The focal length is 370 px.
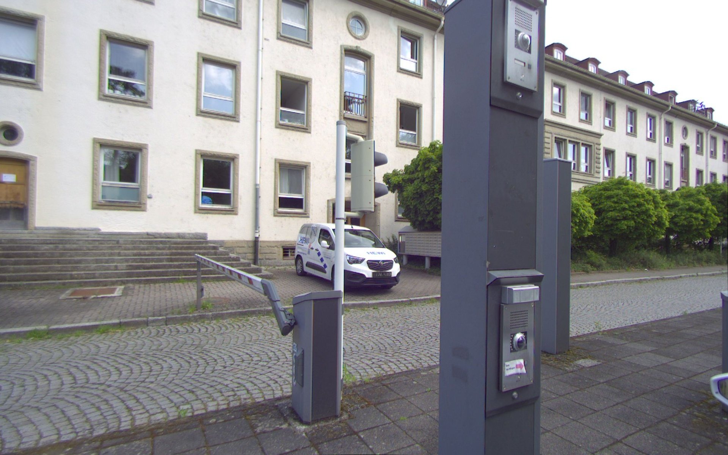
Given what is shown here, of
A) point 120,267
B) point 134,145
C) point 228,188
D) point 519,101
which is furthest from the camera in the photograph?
point 228,188

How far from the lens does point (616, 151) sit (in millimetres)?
27950

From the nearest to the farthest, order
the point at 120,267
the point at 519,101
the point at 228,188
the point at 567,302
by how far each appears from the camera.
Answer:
the point at 519,101, the point at 567,302, the point at 120,267, the point at 228,188

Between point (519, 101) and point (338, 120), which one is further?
point (338, 120)

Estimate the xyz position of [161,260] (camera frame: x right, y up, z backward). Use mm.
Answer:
(-5852, -833, -10649)

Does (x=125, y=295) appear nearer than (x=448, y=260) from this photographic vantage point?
Yes

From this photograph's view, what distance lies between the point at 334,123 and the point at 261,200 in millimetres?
12639

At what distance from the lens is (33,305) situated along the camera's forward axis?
721cm

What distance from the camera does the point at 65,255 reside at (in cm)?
991

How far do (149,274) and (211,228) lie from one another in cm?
407

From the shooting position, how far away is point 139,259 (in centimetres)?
1062

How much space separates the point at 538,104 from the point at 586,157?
1147 inches

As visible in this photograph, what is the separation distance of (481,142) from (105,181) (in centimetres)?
1464

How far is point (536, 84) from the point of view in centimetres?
128

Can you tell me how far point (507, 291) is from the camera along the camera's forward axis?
11.7 meters

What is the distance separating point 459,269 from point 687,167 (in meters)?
32.8

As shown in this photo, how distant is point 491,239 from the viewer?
19.4 m

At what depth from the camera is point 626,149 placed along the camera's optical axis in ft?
93.9

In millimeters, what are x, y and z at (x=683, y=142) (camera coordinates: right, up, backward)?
(28248, 7528, -33316)

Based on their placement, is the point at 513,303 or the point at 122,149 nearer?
the point at 513,303

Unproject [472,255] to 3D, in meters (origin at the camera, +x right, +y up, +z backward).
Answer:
(4.75, -1.08, -16.76)

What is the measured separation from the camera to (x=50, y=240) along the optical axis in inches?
406

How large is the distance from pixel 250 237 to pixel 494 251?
1129cm
